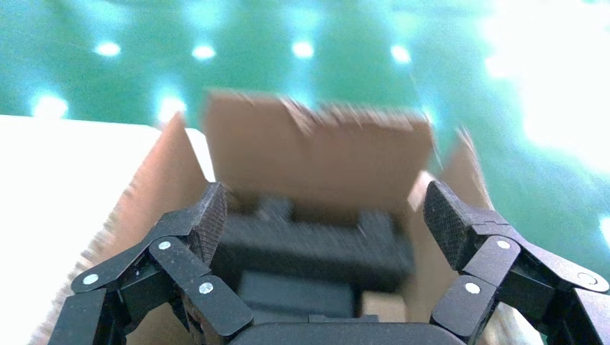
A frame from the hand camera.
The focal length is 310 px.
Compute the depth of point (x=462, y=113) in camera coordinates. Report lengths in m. 1.472 m
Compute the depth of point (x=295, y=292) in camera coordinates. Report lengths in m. 0.422 m
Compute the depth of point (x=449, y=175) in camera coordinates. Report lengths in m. 0.336 m
